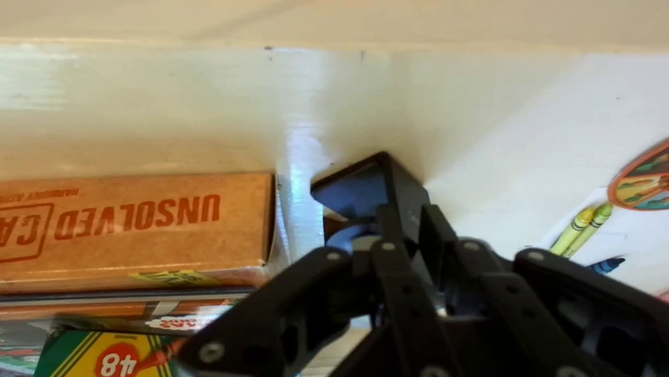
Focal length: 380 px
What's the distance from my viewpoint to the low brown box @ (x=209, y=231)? approximately 17.9 centimeters
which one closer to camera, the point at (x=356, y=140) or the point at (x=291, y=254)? the point at (x=356, y=140)
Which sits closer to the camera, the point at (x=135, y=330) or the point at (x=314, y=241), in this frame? the point at (x=135, y=330)
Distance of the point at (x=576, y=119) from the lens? approximately 18.2 centimeters
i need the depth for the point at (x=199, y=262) approximately 17.1 centimeters
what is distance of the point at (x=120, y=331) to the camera approximately 22.1 centimeters
